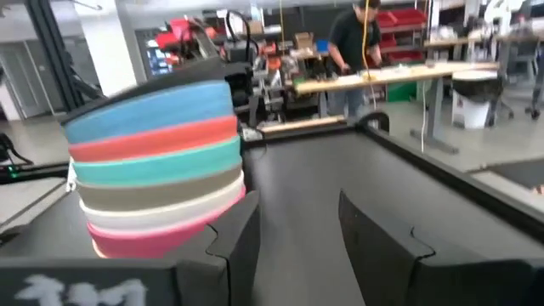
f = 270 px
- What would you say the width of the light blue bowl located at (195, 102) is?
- 0.9 in
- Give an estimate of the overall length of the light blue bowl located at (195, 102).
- 4.9 in
